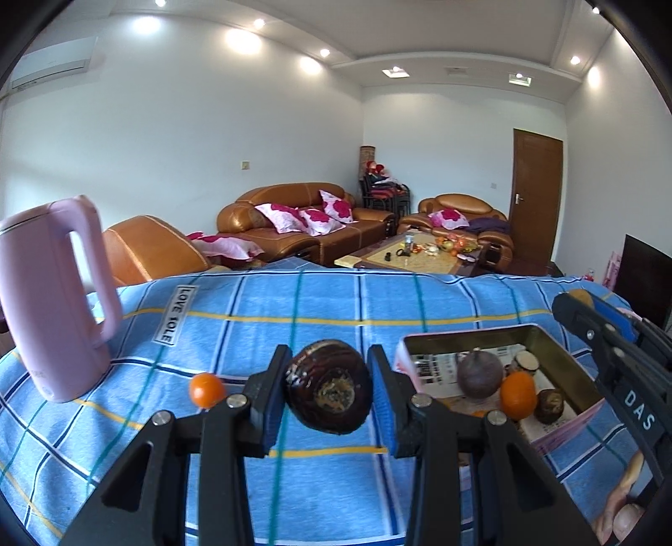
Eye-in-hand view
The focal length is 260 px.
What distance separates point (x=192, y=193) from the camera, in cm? 199.7 cm.
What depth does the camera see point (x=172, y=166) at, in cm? 174.9 cm.
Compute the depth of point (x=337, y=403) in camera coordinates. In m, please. 0.094 m.
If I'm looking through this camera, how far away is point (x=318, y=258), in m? 2.168 m.
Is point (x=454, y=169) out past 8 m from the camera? Nope.
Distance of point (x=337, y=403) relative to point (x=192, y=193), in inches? 96.3 in.
